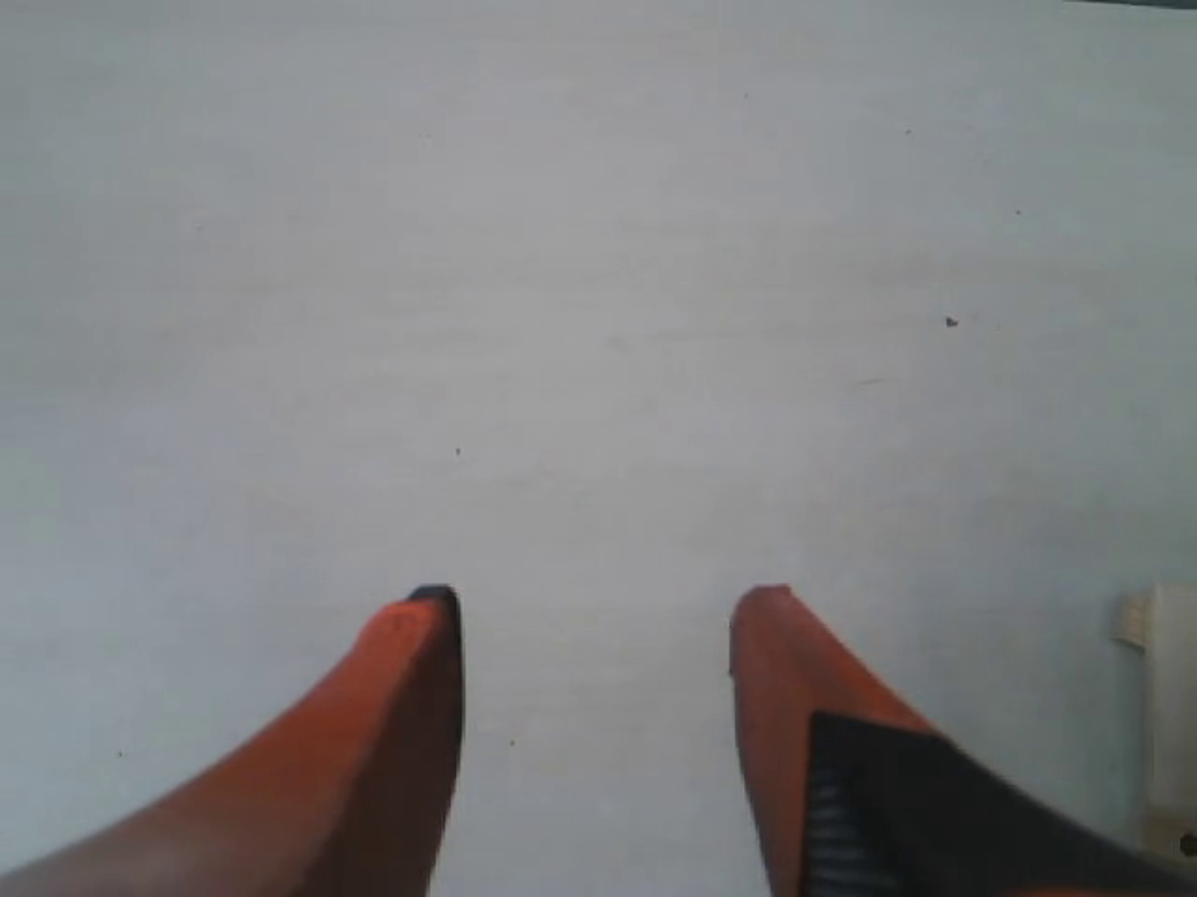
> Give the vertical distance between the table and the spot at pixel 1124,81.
Around 0.0 cm
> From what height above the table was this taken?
Around 34.7 cm
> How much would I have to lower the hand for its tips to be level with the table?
Around 22.5 cm
